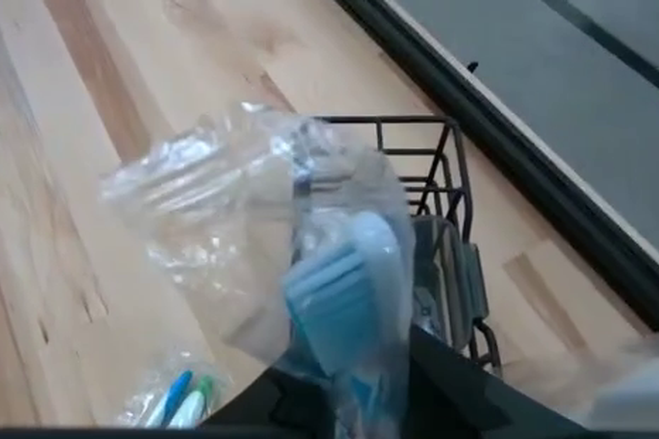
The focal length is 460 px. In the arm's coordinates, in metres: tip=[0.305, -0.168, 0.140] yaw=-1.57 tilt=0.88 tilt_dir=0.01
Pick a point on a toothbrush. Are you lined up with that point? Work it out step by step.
Toothbrush: at (185, 411)
Going straight down, the gripper lands at: (342, 435)
Offset right in the image: about -0.081 m
Offset up in the image: about 0.010 m
Image right, in the arm's axes = (cos(yaw), sin(yaw)) = (cos(-1.57), sin(-1.57)) = (0.001, -1.000)
Image up, in the arm's axes = (-sin(yaw), cos(yaw)) = (1.000, 0.001)
Move = offset right * image right + offset up * image up = -0.081 * (0.001, -1.000) + 0.010 * (1.000, 0.001) = (0.010, 0.081) m
Goal = tip + move = (0.305, -0.168) + (0.010, 0.081) = (0.315, -0.087) m
Distance to move = sqrt(0.010^2 + 0.081^2) = 0.082 m
Lined up (within 0.02 m)? 0.082 >= 0.02, so no
